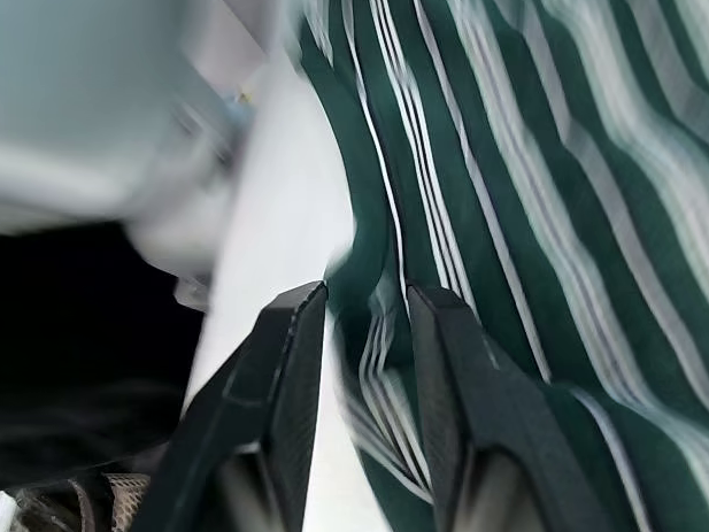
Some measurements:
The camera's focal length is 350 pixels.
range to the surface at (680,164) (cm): 11.6
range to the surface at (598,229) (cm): 11.7
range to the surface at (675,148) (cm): 11.9
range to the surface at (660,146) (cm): 12.0
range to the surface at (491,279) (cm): 12.1
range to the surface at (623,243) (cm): 11.3
